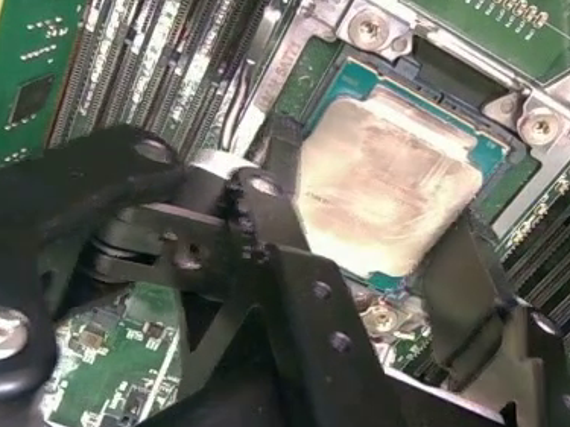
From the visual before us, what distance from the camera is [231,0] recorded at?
13.2 centimetres

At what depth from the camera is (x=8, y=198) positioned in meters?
0.082

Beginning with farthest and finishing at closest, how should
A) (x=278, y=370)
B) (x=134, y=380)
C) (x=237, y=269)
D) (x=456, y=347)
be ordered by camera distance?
1. (x=134, y=380)
2. (x=456, y=347)
3. (x=237, y=269)
4. (x=278, y=370)

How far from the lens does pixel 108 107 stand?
14.7 cm

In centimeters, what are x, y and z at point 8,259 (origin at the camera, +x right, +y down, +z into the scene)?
(-3.2, 0.5, 7.2)

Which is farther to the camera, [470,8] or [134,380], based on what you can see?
[134,380]

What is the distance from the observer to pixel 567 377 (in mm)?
97

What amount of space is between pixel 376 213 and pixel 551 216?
0.162 ft

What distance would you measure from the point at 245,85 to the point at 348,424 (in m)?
0.094

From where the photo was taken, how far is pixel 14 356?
61 millimetres

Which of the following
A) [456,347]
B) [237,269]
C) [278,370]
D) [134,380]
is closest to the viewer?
[278,370]

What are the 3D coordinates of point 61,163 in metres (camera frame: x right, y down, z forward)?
(-0.034, -0.008, 0.095)

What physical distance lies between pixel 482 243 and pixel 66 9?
0.330ft

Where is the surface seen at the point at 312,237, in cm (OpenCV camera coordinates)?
(0.7, 0.6, 14.9)

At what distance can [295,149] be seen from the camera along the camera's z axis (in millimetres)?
134

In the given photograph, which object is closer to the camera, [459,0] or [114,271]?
[114,271]

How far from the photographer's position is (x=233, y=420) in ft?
0.226

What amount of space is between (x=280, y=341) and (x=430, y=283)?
75 millimetres

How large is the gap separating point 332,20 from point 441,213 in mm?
52

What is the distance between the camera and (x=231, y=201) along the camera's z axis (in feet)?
0.375

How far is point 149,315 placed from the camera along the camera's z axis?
7.38 inches

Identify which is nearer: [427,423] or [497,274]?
[427,423]

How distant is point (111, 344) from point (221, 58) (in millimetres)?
104
